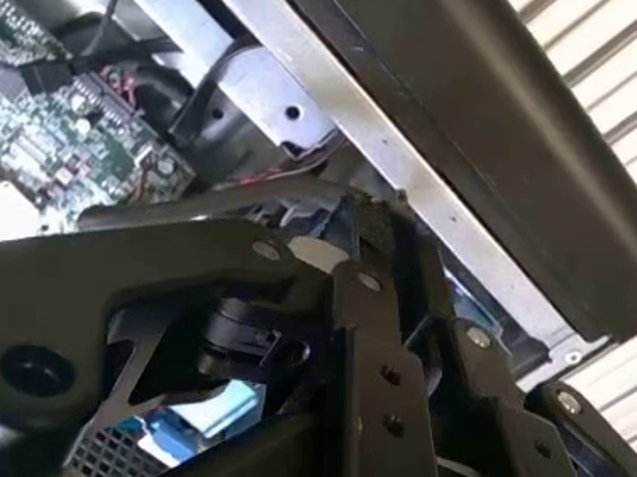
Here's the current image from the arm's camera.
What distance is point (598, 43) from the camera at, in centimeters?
31.8

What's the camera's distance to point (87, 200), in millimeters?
339

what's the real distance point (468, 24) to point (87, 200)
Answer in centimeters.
23.8

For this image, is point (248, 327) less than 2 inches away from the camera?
no

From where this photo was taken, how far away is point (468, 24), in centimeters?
15.6

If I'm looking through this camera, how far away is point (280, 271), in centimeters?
11.2

